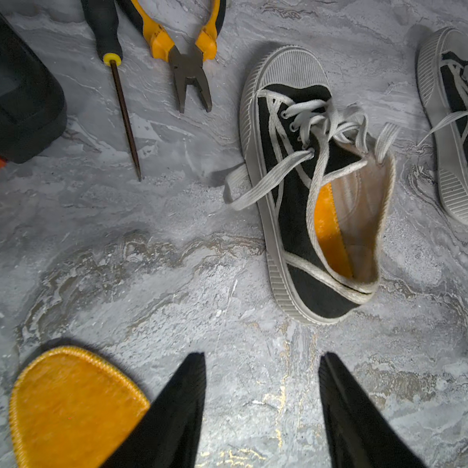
How far away is the orange insole at pixel column 325, row 213 from the hand's fingertips? I need it in centimeters.
16.1 cm
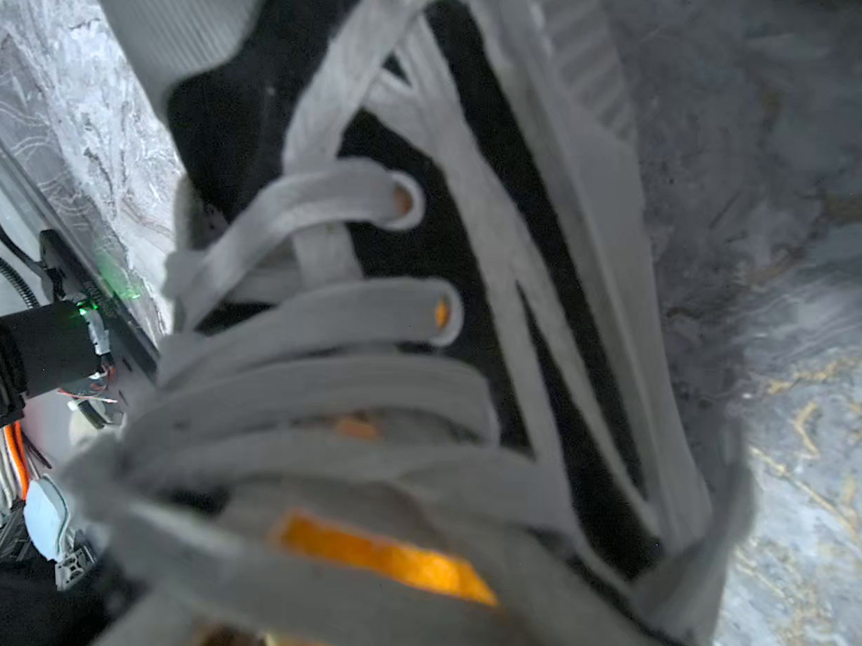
How far away is the shoe at pixel column 305, row 26 from the hand's fingertips? I need it in centimeters.
9.3 cm
